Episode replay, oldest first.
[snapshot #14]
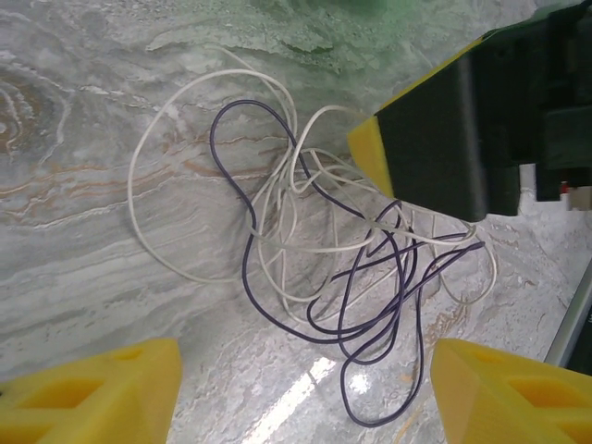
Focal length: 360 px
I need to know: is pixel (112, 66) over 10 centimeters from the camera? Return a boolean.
true
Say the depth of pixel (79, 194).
14.4 centimeters
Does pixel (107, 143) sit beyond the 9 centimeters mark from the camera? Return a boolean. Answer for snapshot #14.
true
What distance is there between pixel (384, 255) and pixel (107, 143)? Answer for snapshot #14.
15.4 centimeters
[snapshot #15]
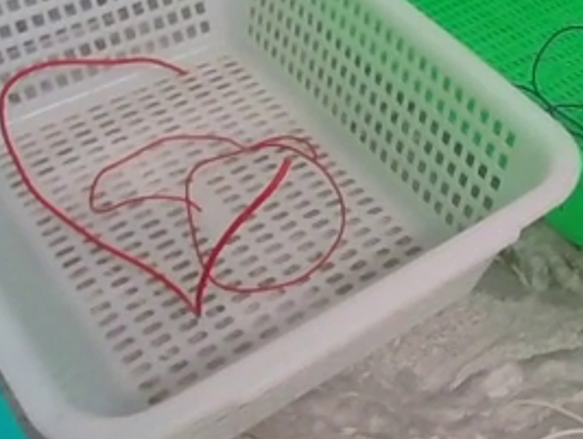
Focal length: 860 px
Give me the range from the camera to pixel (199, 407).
31.6 centimeters
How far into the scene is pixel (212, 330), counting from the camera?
45.7 centimeters
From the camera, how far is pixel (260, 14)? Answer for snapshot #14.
21.5 centimeters
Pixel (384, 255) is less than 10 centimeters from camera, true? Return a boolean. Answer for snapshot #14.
false
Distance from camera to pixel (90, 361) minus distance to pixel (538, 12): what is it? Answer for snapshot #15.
-18.6 centimeters
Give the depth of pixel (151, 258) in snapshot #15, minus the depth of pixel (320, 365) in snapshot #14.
31.7 centimeters
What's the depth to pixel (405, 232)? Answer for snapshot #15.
49.2 centimeters
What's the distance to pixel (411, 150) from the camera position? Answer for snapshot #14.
13.7 centimeters
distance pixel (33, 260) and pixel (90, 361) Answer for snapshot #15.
7.7 centimeters
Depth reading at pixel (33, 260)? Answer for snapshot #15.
49.2 centimeters
